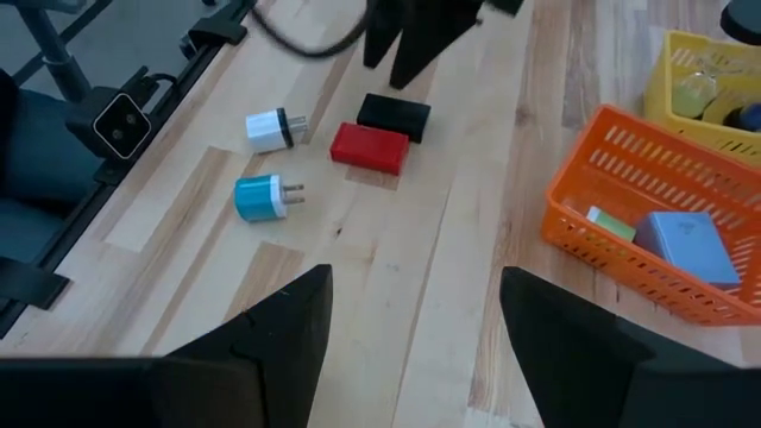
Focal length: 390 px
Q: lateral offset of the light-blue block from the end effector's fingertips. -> Compared with the fingertips, the light-blue block sits off to the side by 20.4 centimeters right.
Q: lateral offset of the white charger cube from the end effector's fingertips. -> Compared with the fingertips, the white charger cube sits off to the side by 10.7 centimeters left.
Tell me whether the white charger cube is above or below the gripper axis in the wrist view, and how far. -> In the gripper's frame, the white charger cube sits relative to its pointing line, up or down, at 1.0 centimeters up.
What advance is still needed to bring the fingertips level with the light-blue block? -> The remaining forward travel before the fingers are even with the light-blue block is 15.2 centimeters.
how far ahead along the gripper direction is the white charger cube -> Looking down the gripper's axis, the fingertips are behind the white charger cube by 23.8 centimeters.
